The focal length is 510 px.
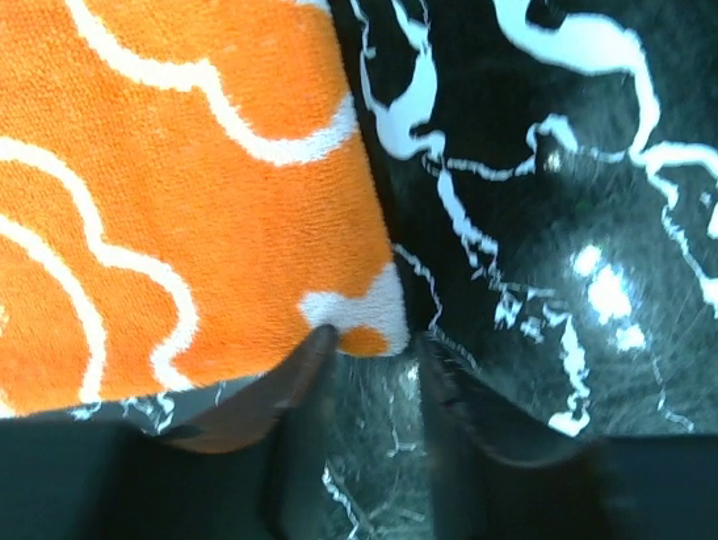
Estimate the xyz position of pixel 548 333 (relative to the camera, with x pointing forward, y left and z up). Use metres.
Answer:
(0.142, -0.053, -0.018)

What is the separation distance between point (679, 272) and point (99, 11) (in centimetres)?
16.1

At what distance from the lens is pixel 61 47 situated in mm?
134

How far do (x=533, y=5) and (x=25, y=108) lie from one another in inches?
5.24

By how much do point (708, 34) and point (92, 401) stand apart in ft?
0.66

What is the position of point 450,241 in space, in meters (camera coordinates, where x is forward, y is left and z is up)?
(0.141, -0.025, 0.008)

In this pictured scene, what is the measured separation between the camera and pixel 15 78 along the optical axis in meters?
0.14

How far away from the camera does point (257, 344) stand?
0.505ft

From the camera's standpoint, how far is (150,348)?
0.16m

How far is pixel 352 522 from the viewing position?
0.585 ft

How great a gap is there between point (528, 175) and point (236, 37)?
8.0 centimetres

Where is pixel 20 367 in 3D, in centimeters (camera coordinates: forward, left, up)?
(17.0, 11.1, -3.2)

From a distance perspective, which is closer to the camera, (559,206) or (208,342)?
(559,206)

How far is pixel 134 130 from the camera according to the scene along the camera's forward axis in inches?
5.46

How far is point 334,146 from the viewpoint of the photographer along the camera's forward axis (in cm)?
13.2

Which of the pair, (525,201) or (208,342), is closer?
(525,201)

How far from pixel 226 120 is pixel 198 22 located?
2.3 centimetres

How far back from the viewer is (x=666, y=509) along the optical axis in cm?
2.9

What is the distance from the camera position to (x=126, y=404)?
0.18 meters

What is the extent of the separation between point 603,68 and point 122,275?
0.464 ft
